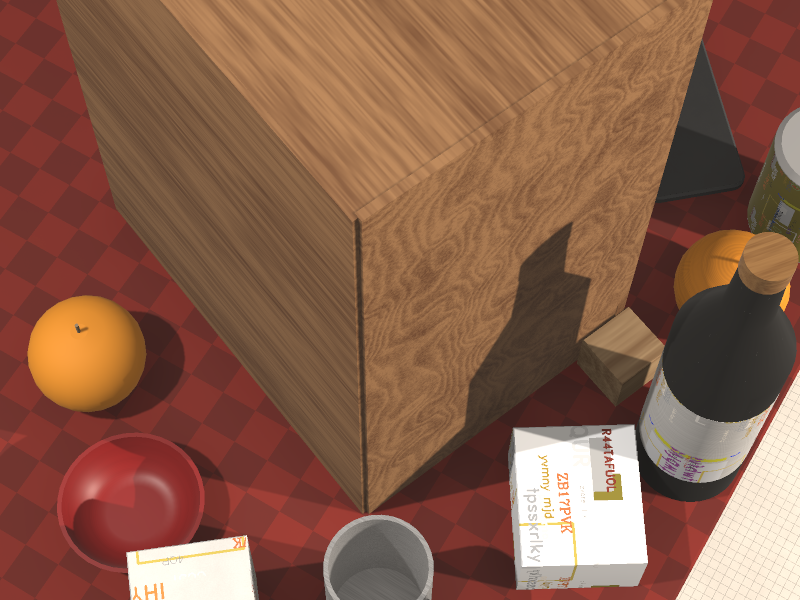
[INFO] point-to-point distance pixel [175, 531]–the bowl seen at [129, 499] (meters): 0.04
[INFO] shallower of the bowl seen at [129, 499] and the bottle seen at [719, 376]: bottle
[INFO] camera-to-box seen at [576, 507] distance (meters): 1.17
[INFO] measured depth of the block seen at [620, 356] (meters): 1.23
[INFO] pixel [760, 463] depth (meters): 2.01
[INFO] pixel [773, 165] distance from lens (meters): 1.23
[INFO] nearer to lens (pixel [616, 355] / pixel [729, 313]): pixel [729, 313]
